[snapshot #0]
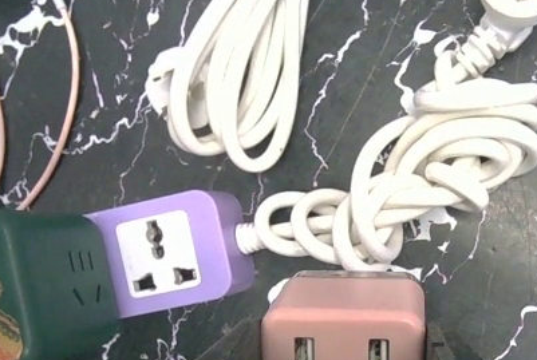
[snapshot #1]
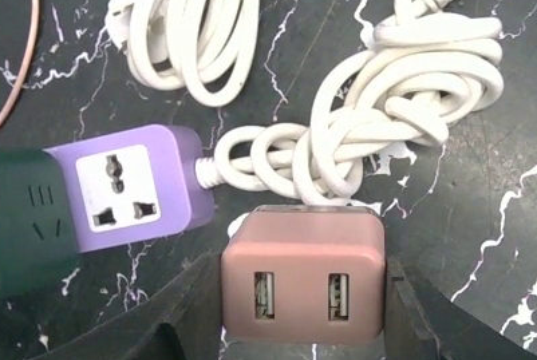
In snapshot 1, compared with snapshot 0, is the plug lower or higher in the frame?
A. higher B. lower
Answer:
A. higher
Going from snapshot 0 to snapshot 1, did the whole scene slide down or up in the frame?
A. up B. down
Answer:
A. up
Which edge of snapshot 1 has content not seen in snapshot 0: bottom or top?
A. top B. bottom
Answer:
B. bottom
